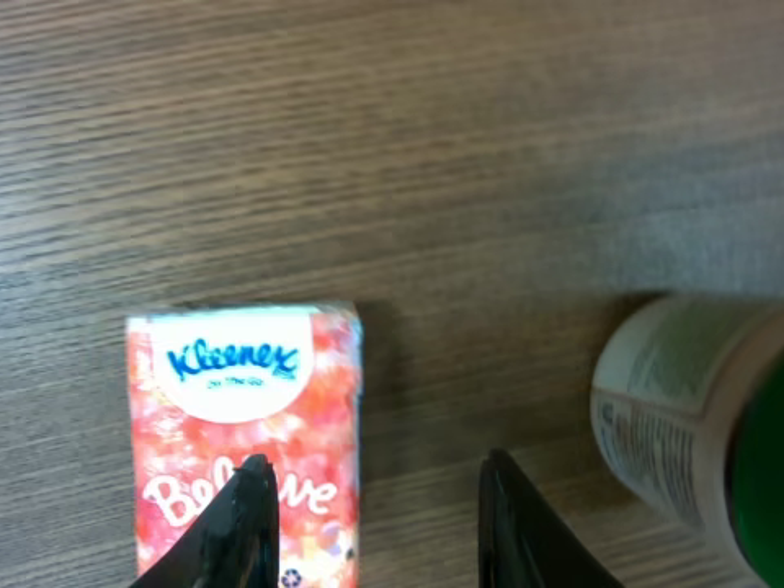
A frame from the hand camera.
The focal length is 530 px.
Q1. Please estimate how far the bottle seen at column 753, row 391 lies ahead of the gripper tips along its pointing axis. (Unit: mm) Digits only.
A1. 14

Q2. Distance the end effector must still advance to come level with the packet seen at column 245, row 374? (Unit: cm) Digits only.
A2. 3.3

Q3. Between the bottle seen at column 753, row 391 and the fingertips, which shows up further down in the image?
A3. the fingertips

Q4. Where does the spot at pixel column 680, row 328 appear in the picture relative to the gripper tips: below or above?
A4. above

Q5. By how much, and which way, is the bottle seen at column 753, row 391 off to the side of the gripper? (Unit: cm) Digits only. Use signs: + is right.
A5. +7.2

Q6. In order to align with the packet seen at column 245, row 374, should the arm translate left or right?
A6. left

